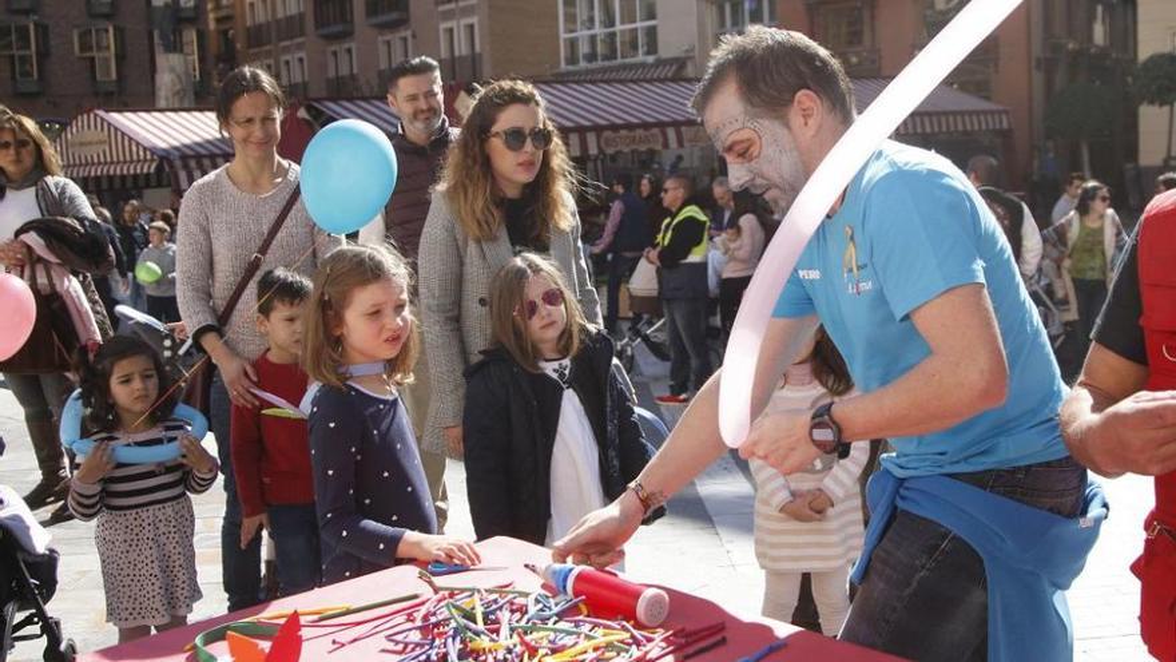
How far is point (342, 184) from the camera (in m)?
3.924
